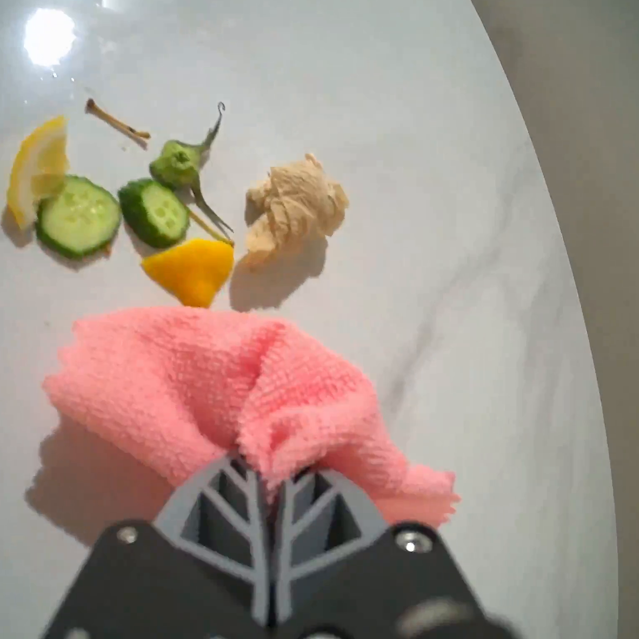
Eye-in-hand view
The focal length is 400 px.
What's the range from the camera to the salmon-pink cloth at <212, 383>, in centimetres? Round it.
about 12 cm
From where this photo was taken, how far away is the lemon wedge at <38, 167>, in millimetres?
about 120 mm
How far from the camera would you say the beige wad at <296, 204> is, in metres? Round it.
about 0.17 m
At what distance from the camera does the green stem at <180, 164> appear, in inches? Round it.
about 6 in
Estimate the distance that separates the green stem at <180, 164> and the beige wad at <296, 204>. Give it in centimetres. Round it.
about 5 cm
